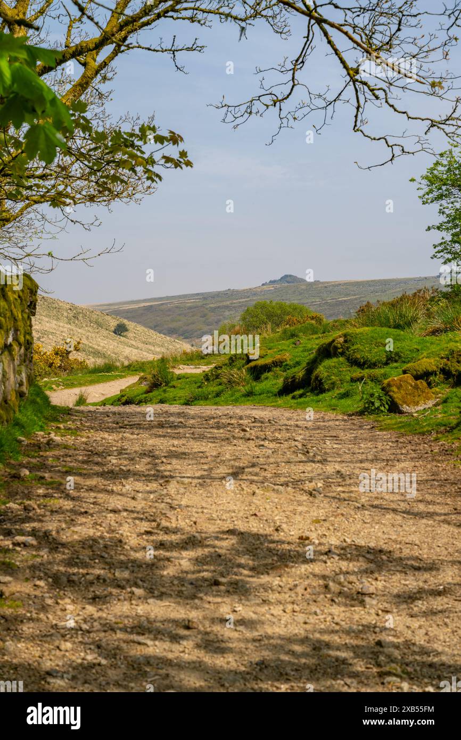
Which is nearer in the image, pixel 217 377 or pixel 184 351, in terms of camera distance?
pixel 217 377

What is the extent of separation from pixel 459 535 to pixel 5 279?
6004mm

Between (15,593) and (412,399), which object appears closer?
(15,593)

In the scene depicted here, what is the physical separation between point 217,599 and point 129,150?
4295mm

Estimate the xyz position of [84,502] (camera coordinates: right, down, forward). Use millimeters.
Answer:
(-1288, 1170, 5090)

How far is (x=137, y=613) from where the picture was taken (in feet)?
11.1

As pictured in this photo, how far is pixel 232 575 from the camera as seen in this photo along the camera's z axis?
3.96 metres

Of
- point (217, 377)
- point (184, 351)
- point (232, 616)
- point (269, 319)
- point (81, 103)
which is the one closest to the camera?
point (232, 616)

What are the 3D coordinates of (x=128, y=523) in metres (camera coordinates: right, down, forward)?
(-0.84, 1.26, 4.72)

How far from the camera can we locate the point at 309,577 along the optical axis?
13.1 feet

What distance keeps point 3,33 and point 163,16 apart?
7.94m

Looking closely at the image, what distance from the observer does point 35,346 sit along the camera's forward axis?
27906 millimetres

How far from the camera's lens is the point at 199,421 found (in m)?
9.37

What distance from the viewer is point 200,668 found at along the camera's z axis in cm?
291

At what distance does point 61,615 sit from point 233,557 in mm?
1376

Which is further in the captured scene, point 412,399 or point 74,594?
point 412,399

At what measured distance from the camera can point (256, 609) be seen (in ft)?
11.6

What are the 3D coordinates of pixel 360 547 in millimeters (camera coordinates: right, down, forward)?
(1032, 1408, 4582)

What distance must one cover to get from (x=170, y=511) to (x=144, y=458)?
1.76 meters

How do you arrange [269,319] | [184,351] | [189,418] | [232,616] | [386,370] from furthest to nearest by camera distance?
[269,319], [184,351], [386,370], [189,418], [232,616]

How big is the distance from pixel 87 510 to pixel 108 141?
12.9 ft

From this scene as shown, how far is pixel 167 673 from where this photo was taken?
2.85 m

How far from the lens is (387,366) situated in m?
12.6
